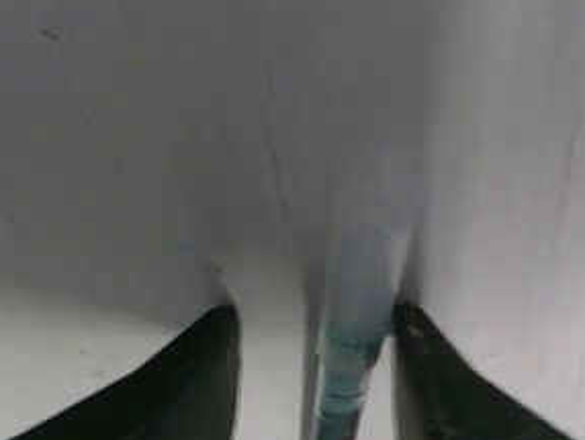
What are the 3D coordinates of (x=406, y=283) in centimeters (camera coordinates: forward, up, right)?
(13.7, -1.1, 2.0)

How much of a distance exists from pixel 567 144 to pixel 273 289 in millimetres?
55

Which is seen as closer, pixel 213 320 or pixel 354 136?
pixel 354 136

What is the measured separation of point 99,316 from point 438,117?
0.241 ft

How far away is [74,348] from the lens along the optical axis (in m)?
0.15

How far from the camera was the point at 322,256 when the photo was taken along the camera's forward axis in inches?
5.21

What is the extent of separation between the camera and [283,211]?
125 millimetres

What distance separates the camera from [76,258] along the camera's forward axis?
0.443 ft

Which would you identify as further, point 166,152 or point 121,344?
point 121,344

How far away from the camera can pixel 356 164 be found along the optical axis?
0.383 ft

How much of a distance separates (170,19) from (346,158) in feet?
0.10

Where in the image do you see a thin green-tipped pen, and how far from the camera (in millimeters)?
[342, 408], 158 millimeters

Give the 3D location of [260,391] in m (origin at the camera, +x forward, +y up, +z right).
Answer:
(0.166, -0.035, -0.006)

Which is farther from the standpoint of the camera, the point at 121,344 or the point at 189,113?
the point at 121,344

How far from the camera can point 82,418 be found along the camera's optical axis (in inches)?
3.61

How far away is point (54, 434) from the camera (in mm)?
87

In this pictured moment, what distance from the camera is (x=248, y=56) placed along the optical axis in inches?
4.07
